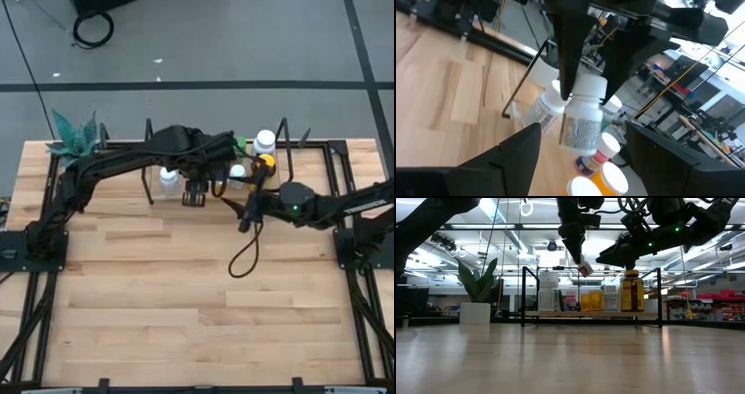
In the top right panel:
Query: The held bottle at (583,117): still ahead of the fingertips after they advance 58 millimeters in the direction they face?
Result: No
